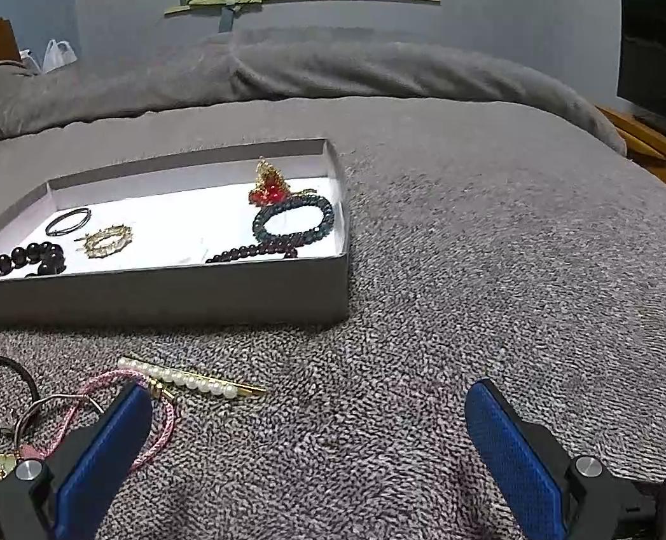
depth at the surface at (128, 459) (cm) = 8.3
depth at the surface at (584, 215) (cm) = 26.2
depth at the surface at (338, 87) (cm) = 69.8
